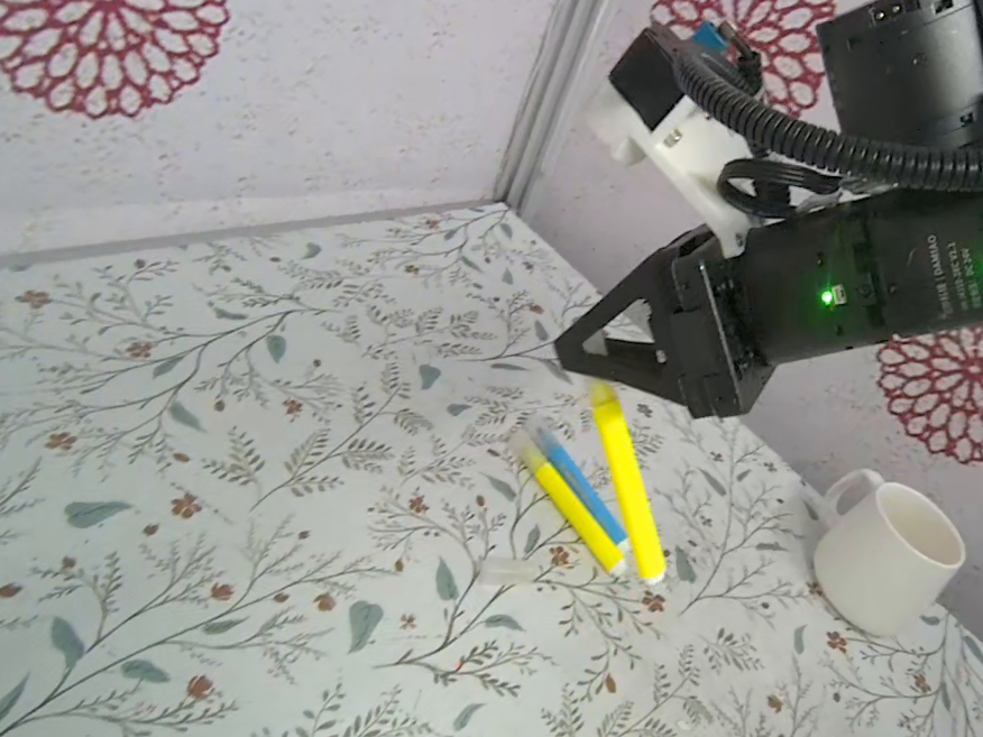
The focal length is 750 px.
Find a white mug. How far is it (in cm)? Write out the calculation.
Pixel: (883, 555)
Edges: (822, 494), (932, 604)
Size in pixels = sqrt((932 - 822)**2 + (604 - 494)**2) = 156 px
Physical size ~ 13.2 cm
Distance from the camera = focal length * physical size / size in pixels = 750 * 13.2 / 156 = 63.5 cm
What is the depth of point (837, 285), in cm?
29.8
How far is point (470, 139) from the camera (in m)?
0.836
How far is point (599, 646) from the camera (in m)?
0.491
